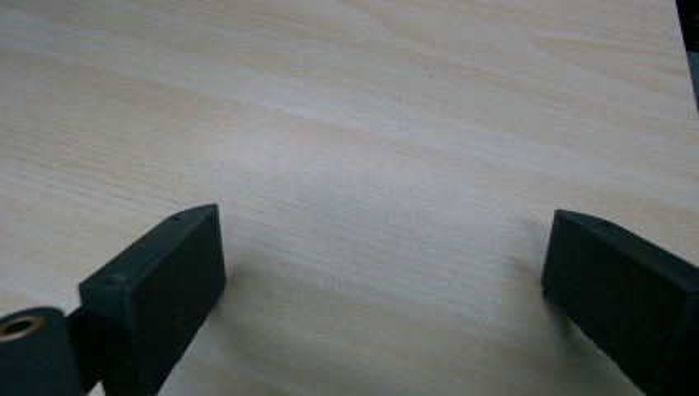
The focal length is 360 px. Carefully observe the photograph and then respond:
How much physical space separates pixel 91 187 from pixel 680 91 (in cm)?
30.1

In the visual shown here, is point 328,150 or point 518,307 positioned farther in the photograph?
point 328,150

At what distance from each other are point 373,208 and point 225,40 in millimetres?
135

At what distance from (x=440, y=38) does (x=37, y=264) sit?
0.224 m

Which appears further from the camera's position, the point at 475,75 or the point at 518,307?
the point at 475,75

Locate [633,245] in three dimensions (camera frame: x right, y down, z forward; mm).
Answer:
(62, 10, 77)

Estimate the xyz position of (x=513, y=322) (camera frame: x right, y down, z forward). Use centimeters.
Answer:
(6.1, 4.6, 13.1)

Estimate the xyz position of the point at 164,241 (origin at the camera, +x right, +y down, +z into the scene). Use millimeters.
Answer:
(-39, 9, 75)

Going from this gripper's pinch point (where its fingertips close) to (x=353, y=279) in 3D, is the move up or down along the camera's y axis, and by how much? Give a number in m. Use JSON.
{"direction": "down", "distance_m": 0.025}

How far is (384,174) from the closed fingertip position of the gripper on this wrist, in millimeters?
53

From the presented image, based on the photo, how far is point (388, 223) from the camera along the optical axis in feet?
0.494

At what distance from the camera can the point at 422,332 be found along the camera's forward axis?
13.0cm

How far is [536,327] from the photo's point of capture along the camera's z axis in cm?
13.1

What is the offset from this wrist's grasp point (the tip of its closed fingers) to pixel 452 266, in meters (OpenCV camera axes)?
(0.032, 0.021, 0.029)

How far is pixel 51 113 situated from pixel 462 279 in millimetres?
209

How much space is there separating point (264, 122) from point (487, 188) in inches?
4.30

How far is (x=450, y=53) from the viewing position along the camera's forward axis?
0.666 ft

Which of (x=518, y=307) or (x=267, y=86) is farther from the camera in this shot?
(x=267, y=86)

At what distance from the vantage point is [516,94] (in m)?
0.188

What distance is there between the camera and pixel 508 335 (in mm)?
129

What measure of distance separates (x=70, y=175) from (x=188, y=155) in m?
0.052

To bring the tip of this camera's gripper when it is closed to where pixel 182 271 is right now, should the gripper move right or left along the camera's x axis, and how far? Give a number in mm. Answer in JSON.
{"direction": "left", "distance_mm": 45}

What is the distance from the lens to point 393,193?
15.8 cm

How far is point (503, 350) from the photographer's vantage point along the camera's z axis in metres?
0.127

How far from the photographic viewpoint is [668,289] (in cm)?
6.6
